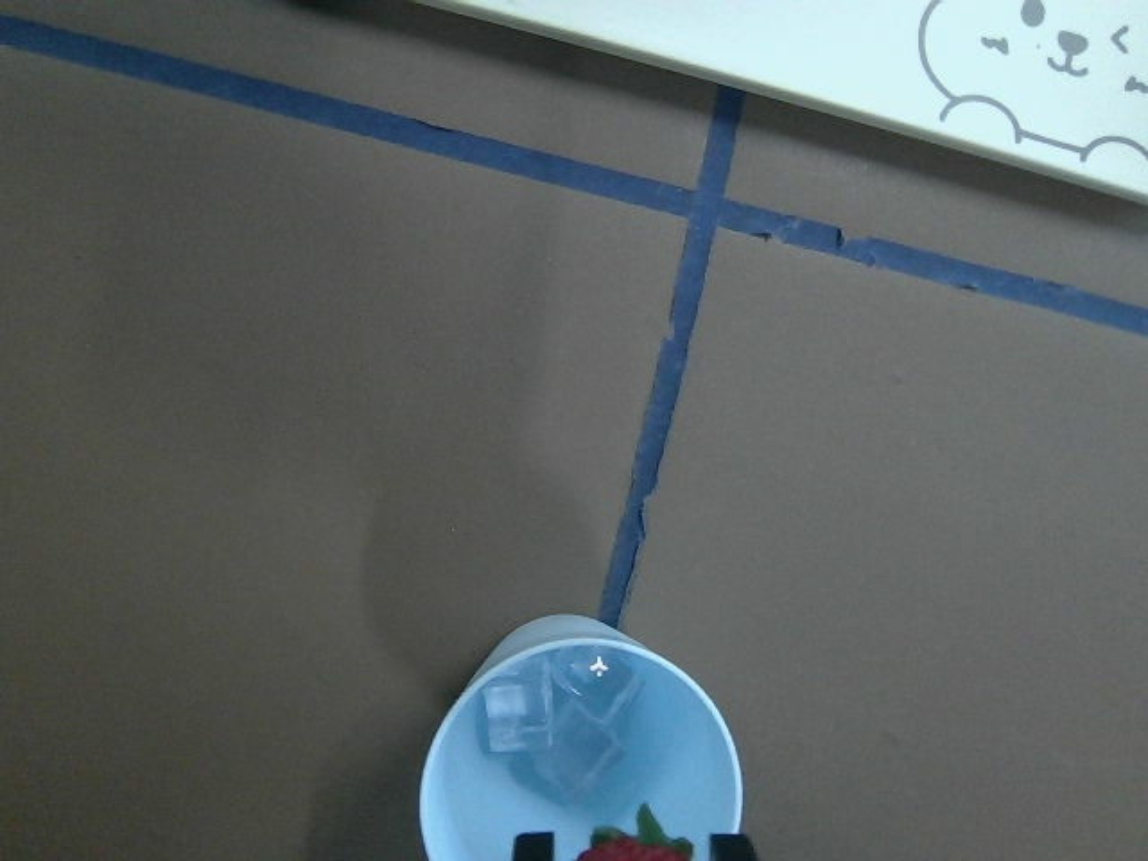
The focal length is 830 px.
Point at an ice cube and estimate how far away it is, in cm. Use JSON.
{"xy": [515, 698], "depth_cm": 27.1}
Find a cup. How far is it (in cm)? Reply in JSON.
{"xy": [495, 788], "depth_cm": 25.7}
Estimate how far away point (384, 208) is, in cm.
27.8
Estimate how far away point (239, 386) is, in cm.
27.4
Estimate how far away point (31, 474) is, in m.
0.27
